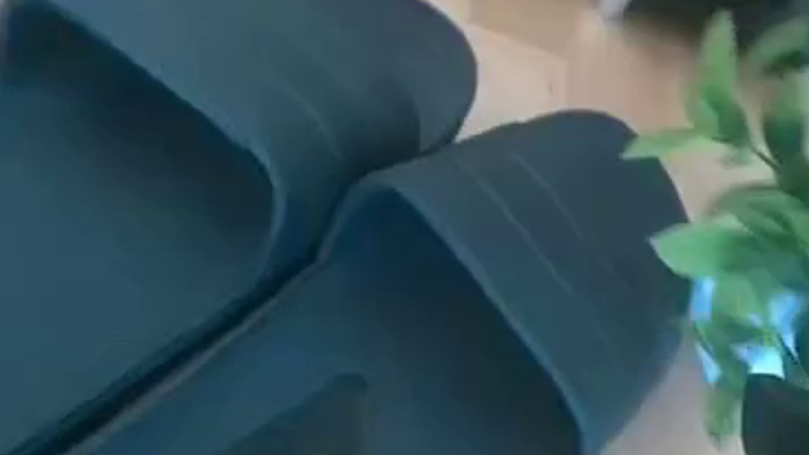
offset from gripper axis to the black slide at x=80, y=221: Left by 10 centimeters, up by 2 centimeters
the black slide at x=80, y=221 ahead of fingertips along the approach axis: 5 centimeters
